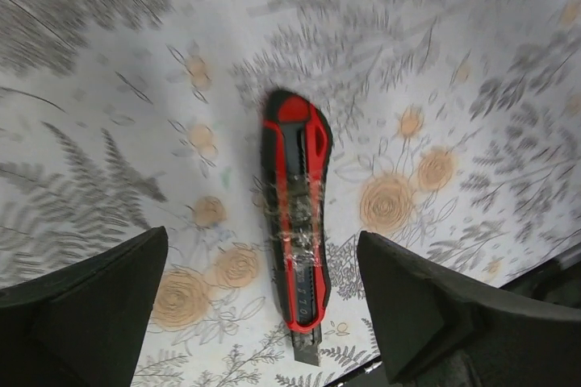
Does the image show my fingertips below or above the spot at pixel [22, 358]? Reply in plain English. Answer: The fingertips appear above the spot at pixel [22, 358] in the image.
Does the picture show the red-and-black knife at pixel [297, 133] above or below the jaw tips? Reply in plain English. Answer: In the picture, the red-and-black knife at pixel [297, 133] is above the jaw tips.
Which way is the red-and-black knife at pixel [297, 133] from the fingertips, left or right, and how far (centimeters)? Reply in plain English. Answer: The left/right gap between the gripper fingers and the red-and-black knife at pixel [297, 133] measures 2 centimeters right.
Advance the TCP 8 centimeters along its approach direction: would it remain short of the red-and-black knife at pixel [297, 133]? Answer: Nope
